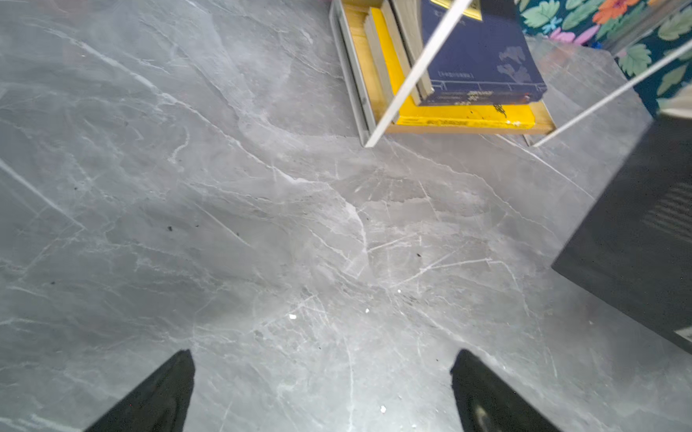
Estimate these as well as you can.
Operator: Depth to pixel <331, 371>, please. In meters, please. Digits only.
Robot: 0.221
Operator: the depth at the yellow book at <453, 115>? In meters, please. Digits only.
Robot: 0.311
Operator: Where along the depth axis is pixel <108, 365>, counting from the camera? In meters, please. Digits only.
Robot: 0.170
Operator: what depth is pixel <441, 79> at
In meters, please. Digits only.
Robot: 0.277
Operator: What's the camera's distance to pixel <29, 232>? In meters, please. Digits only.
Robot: 0.177
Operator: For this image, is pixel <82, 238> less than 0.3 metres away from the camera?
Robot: yes
